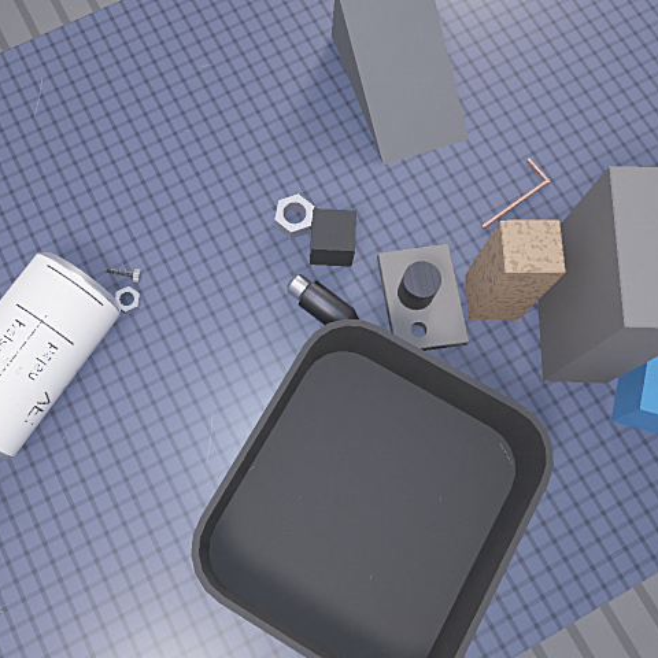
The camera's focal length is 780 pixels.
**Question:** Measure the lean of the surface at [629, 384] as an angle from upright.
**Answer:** About 0 degrees.

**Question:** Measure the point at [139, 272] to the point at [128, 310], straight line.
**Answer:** About 3 cm.

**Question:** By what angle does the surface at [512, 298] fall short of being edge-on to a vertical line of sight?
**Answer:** About 0 degrees.

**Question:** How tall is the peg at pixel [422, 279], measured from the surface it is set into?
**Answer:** About 3 cm.

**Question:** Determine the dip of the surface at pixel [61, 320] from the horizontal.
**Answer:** About 30 degrees.

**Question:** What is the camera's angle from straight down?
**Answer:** About 16 degrees.

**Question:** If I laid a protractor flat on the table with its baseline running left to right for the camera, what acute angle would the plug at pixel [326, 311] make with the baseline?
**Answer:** About 38 degrees.

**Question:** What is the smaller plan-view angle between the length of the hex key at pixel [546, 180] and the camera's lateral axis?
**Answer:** About 37 degrees.

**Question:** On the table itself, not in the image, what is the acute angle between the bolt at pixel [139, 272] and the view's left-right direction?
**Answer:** About 10 degrees.

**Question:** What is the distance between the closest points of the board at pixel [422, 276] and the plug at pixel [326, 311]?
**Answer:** About 2 cm.

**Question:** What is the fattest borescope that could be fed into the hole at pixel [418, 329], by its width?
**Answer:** About 1 cm.

